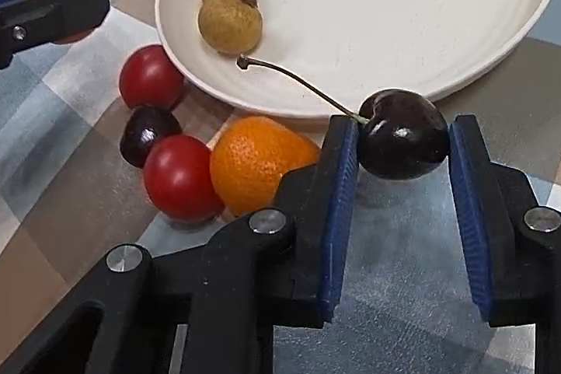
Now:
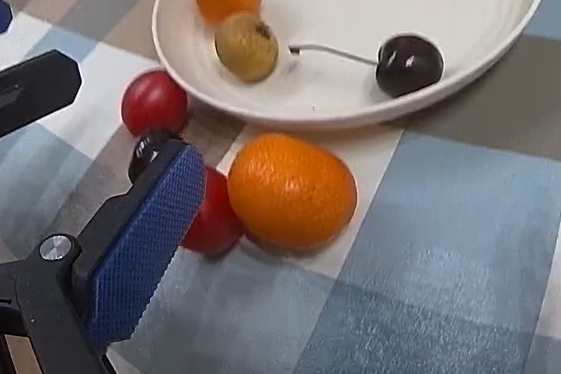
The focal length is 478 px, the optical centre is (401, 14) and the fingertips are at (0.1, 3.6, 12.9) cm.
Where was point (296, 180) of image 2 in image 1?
[273, 160]
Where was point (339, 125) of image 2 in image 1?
[322, 121]
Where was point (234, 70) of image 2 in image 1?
[217, 47]
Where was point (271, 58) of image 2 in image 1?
[255, 39]
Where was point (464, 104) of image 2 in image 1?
[455, 107]
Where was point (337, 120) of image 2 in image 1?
[320, 117]
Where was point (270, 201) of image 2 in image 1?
[246, 177]
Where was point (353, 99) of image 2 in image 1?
[341, 89]
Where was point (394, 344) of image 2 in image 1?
[348, 342]
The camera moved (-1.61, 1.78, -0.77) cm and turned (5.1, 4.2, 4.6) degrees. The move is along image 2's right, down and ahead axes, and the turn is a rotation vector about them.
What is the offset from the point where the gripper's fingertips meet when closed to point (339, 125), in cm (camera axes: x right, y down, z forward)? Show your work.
In image 1: (322, 121)
Lens distortion: small
Without the rotation = (322, 121) rotated by (-5.1, -4.2, -4.6) degrees = (294, 176)
Disparity in y = 176 - 125 = 51 px
Pixels from centre = 176 - 14 = 162 px
Depth = (focal length * move down - pixels from centre * move ahead) / disparity = (478 * 1.78 - 162 * (-0.77)) / 51 = (850.84 - (-124.74)) / 51 = 975.58 / 51 = 19.1 cm
Right of the camera ≈ -2.5 cm
Down from the camera ≈ 4.6 cm
From the fingertips = (right, down, depth) - fingertips = (-2.5, 4.6, 19.1) - (0.1, 3.6, 12.9) = (-2.6, 1.0, 6.2) cm
Between the fingers? no
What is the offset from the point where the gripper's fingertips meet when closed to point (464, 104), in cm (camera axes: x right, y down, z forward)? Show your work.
In image 1: (455, 107)
Lens distortion: small
Without the rotation = (455, 107) rotated by (-5.1, -4.2, -4.6) degrees = (430, 148)
Disparity in y = 148 - 104 = 44 px
Pixels from centre = 148 - 14 = 134 px
Depth = (focal length * move down - pixels from centre * move ahead) / disparity = (478 * 1.78 - 134 * (-0.77)) / 44 = (850.84 - (-103.18)) / 44 = 954.02 / 44 = 21.7 cm
Right of the camera = (x - centre x) * depth / focal length = (464 - 401) * 21.7 / 478 = 2.9 cm
Down from the camera = (y - centre y) * depth / focal length = (104 - 14) * 21.7 / 478 = 4.1 cm
From the fingertips = (right, down, depth) - fingertips = (2.9, 4.1, 21.7) - (0.1, 3.6, 12.9) = (2.8, 0.5, 8.8) cm
Between the fingers? no
